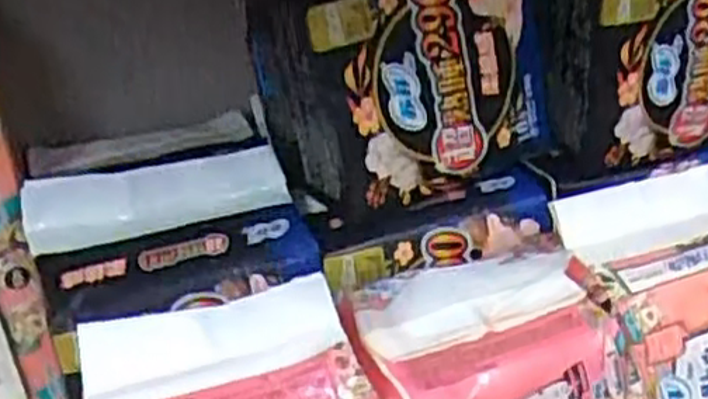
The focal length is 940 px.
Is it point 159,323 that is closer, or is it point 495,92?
point 159,323

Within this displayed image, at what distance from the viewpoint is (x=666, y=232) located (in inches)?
15.67

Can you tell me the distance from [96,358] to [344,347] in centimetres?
8.5

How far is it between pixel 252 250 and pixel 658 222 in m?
0.178

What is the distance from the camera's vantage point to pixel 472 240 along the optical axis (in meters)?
0.436

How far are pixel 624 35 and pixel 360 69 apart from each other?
4.64 inches

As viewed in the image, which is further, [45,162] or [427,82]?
[45,162]

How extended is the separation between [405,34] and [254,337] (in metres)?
0.146

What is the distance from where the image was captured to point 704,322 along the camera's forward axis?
369mm

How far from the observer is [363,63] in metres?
0.396

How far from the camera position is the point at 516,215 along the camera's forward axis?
443 millimetres

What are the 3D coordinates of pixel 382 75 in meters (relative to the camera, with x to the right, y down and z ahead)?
(0.013, -0.052, 0.398)

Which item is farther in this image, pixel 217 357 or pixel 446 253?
pixel 446 253

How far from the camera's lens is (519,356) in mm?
343

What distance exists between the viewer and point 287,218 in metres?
0.425

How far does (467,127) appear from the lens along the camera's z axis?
42.7 centimetres

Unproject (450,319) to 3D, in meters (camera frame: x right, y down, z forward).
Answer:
(0.037, 0.046, 0.360)

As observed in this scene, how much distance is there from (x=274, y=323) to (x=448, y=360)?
65mm

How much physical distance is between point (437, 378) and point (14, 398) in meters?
0.242

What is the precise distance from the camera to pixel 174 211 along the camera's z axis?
430 mm

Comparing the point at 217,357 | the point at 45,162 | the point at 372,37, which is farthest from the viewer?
the point at 45,162

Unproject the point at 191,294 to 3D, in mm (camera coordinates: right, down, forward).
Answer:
(-66, 39, 394)

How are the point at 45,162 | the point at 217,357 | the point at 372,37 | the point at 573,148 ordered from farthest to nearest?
the point at 45,162 → the point at 573,148 → the point at 372,37 → the point at 217,357
